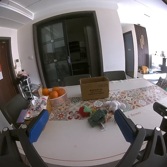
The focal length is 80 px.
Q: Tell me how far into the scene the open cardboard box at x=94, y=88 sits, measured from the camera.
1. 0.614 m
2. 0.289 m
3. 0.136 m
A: 1
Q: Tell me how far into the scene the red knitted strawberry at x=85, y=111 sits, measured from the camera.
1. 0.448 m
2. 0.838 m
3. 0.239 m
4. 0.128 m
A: 1
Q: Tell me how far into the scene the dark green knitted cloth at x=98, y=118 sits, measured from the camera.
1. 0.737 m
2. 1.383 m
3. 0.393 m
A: 3
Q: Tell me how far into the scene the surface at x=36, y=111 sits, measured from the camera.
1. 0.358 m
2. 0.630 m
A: 1
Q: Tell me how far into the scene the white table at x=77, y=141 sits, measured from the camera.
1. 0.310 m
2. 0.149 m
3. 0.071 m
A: 1
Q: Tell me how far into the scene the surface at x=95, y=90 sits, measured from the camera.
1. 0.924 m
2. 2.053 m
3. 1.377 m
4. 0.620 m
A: 4
